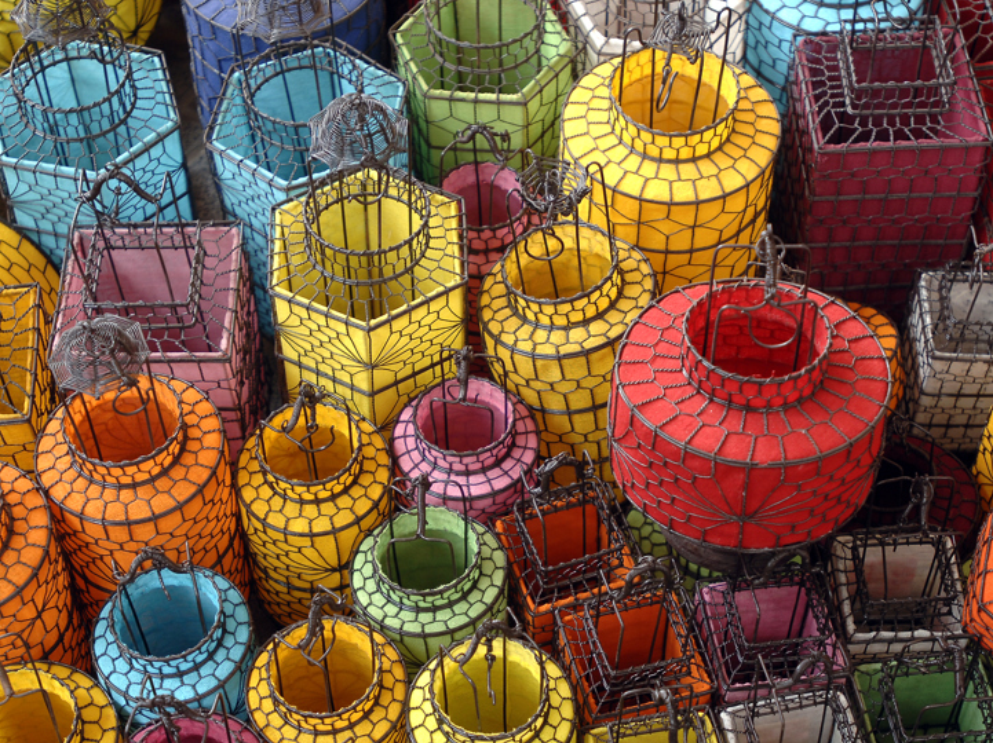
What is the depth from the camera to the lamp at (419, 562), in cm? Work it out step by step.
Edges: (389, 520), (502, 620)
Physical size across the view ≈ 13.2 cm
Size in the image = √((502 - 389)² + (620 - 520)²) = 151 px
Focal length ≈ 2030 px
Distance = focal length × physical size / size in the image = 2030 × 13.2 / 151 = 177.5 cm
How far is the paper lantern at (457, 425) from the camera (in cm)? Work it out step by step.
Edges: (418, 395), (519, 498)
Physical size across the view ≈ 13.2 cm
Size in the image = √((519 - 418)² + (498 - 395)²) = 144 px
Distance = focal length × physical size / size in the image = 2030 × 13.2 / 144 = 186.1 cm
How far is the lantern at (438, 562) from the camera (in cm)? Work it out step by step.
Edges: (396, 514), (502, 620)
Physical size across the view ≈ 13.1 cm
Size in the image = √((502 - 396)² + (620 - 514)²) = 150 px
Distance = focal length × physical size / size in the image = 2030 × 13.1 / 150 = 177.3 cm
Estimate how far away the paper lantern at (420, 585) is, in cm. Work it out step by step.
Edges: (391, 518), (504, 618)
Physical size across the view ≈ 13.2 cm
Size in the image = √((504 - 391)² + (618 - 518)²) = 151 px
Distance = focal length × physical size / size in the image = 2030 × 13.2 / 151 = 177.5 cm
